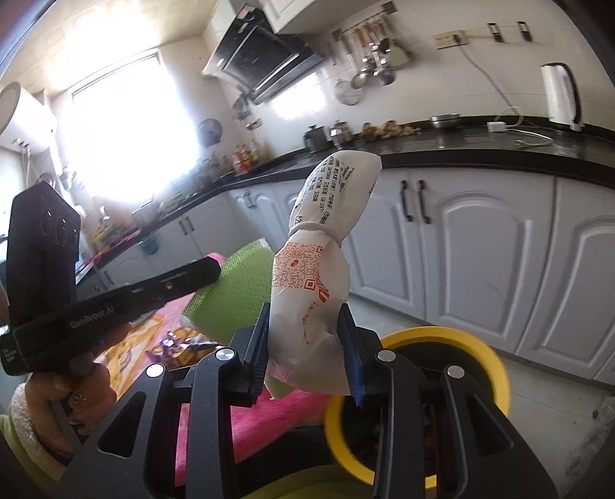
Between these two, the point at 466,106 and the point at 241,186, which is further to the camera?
the point at 241,186

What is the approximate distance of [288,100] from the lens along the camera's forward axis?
4.929 feet

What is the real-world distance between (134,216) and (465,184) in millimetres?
2058

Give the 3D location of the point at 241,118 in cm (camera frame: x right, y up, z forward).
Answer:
(-66.6, 139.1, 210.6)

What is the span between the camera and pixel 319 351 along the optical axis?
9.8 cm

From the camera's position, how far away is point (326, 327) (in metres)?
0.102

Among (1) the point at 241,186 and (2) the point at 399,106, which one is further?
(1) the point at 241,186

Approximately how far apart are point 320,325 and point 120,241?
2.186 metres

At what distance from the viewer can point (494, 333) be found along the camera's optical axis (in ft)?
1.817

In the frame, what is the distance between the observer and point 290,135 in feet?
5.673

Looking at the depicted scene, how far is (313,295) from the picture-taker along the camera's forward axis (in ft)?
0.333

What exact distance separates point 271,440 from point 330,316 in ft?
0.891

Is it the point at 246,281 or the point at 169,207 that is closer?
the point at 246,281

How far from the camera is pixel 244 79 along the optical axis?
143.6 cm

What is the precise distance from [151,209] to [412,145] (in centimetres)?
182.7

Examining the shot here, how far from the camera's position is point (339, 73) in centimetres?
105.5

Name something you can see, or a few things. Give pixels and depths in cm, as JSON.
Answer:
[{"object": "white plastic bag", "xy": [315, 276], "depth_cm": 10.7}]

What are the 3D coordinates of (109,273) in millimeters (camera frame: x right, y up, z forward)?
(-1542, -169, 1375)
